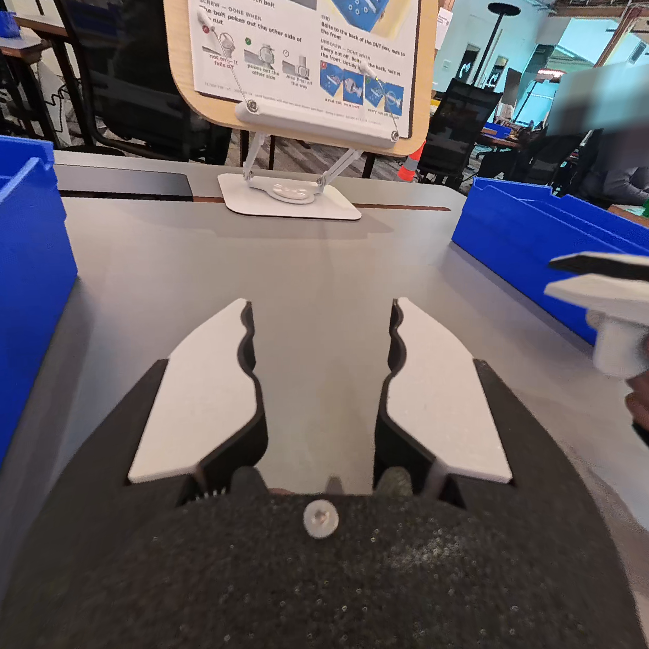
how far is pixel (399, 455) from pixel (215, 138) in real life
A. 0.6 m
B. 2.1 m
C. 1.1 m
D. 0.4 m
B
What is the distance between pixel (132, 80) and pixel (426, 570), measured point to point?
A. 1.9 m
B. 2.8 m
A
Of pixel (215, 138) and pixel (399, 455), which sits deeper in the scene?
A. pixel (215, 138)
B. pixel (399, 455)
A
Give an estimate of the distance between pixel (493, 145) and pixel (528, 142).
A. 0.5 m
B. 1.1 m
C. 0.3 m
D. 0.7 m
C
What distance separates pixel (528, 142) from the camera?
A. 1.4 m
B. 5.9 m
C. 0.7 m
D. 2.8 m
D
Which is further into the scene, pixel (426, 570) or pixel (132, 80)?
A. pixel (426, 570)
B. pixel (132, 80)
B
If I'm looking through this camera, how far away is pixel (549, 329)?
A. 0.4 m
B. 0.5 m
A
